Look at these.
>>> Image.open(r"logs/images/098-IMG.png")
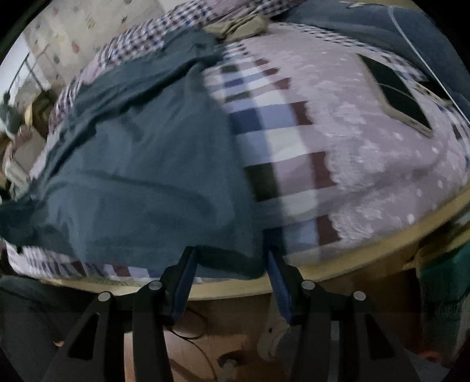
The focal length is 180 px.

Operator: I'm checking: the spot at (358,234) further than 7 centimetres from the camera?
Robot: Yep
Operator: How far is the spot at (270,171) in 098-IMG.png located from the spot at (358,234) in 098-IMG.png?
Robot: Around 8.7 centimetres
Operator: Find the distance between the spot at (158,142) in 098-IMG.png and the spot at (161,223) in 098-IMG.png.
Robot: Around 6.8 centimetres
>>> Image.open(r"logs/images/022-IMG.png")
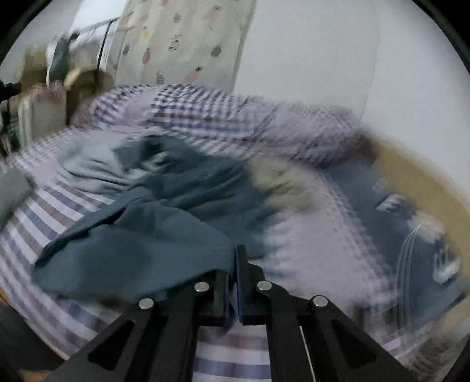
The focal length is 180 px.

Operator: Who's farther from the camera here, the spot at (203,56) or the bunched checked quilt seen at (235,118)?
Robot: The spot at (203,56)
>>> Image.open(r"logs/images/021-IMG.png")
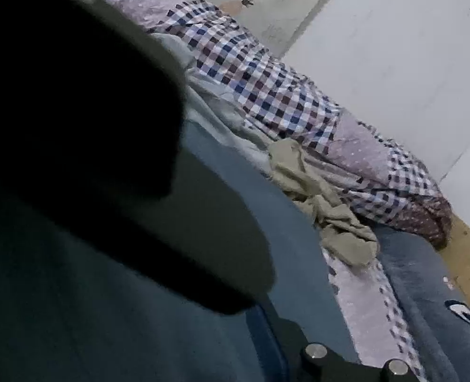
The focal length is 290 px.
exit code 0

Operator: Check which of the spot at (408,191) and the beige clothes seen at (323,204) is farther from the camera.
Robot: The spot at (408,191)
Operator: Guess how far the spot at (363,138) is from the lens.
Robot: Around 91.1 centimetres
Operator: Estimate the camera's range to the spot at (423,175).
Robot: Around 93.9 centimetres
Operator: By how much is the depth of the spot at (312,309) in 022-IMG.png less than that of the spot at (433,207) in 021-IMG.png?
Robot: 85.0 centimetres
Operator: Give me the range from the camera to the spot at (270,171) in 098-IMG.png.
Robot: Around 11.1 centimetres
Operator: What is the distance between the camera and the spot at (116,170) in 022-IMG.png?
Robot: Around 39.7 centimetres
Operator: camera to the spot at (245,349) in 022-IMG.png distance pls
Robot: Around 19.0 centimetres
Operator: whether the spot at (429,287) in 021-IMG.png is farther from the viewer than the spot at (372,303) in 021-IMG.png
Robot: Yep
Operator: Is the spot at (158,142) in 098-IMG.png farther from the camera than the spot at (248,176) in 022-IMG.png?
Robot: Nope
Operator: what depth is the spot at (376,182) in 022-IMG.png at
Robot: Around 64.4 centimetres
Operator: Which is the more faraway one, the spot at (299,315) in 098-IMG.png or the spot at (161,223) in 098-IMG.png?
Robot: The spot at (161,223) in 098-IMG.png
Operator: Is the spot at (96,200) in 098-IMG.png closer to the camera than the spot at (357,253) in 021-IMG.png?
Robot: Yep
